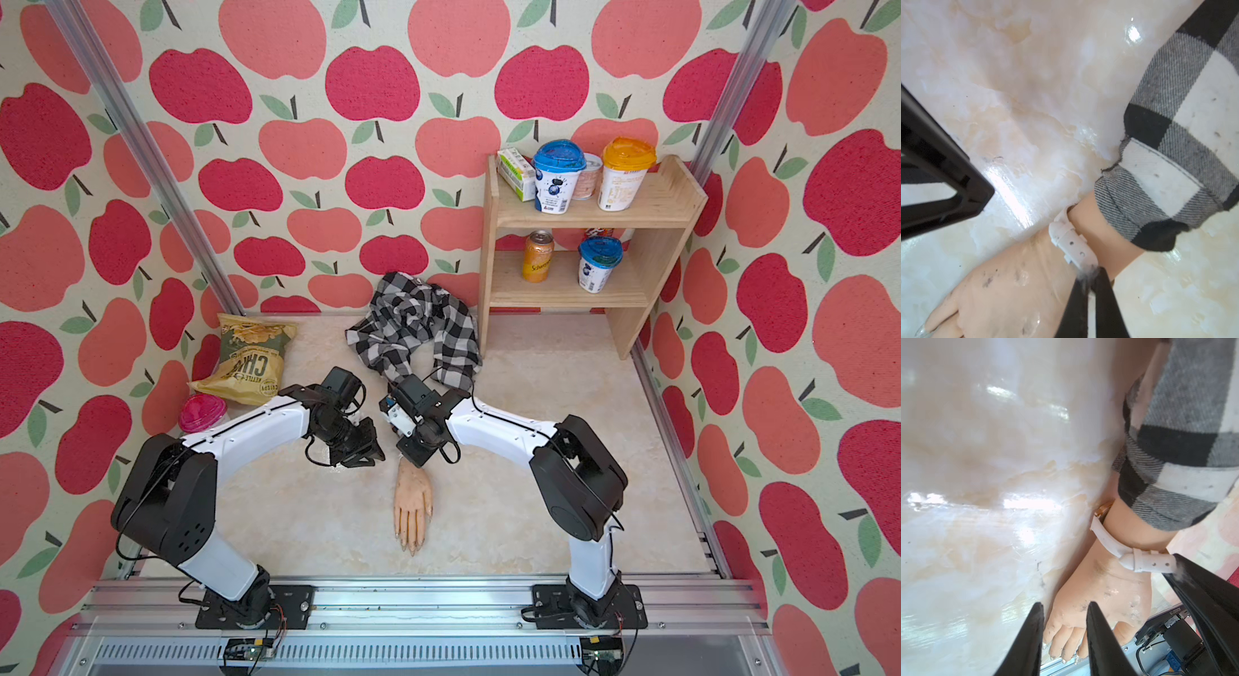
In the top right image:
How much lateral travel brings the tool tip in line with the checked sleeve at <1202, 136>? Close to 5.1 cm to the right.
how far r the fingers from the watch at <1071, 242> The fingertips are 2.0 cm from the watch at <1071, 242>.
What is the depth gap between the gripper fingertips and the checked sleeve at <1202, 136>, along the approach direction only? Around 2.4 cm forward.
